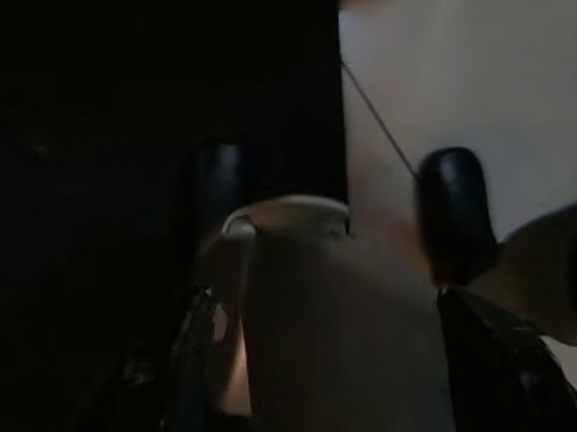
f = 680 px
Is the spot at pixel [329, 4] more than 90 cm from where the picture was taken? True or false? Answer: False.
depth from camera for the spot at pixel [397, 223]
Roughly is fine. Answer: 68 cm.
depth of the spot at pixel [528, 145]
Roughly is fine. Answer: 70 cm.
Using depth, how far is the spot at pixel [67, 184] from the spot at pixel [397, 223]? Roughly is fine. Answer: 32 cm.
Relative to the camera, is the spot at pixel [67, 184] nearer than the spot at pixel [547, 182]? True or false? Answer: True.
